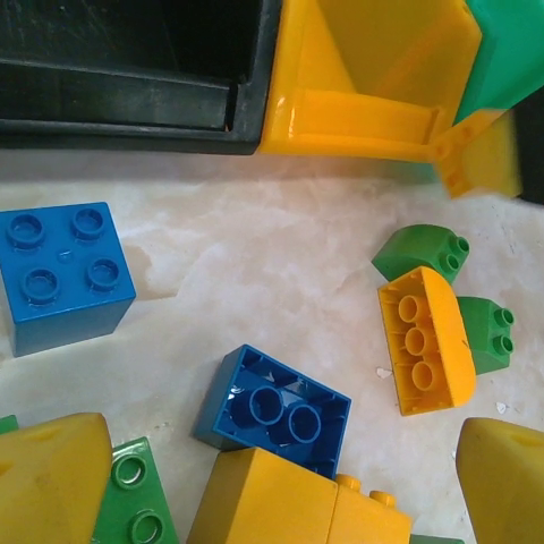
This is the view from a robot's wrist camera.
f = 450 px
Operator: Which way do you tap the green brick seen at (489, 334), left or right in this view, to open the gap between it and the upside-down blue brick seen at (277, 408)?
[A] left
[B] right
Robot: B
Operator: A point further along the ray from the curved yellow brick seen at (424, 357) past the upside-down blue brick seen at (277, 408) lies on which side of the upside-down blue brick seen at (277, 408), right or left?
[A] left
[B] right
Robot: A
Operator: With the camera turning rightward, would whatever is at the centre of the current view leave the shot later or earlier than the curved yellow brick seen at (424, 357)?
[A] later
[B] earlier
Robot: B
